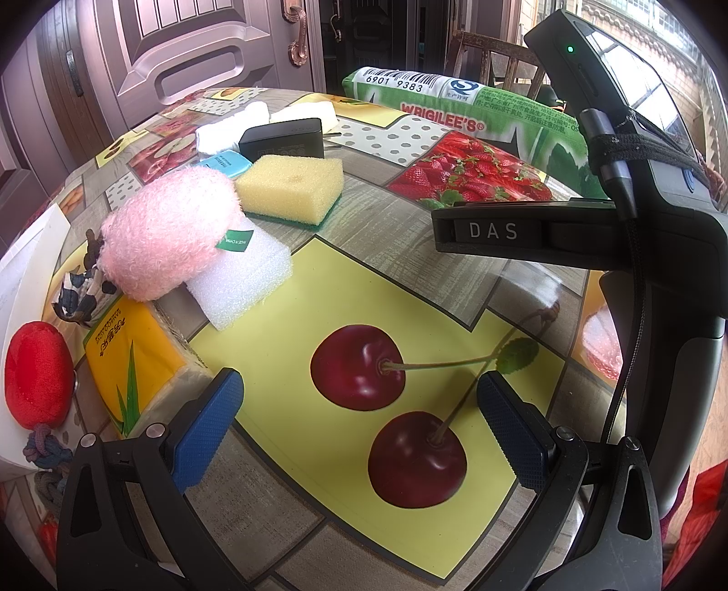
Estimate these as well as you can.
Can you see a white foam block?
yes
Along the viewing direction, how far away is the yellow sponge, in m? Don't guess: give 'N/A' if it isn't shown.
roughly 0.143 meters
Please tell me the depth of the pink plush as seen from the camera. Use m. Don't guess: give 'N/A' if it isn't shown.
roughly 0.090 meters
Where in the image do you see a yellow tissue pack, and how far from the camera (in m)? Don't guess: give 'N/A' if it isn't shown.
(132, 354), 0.086 meters
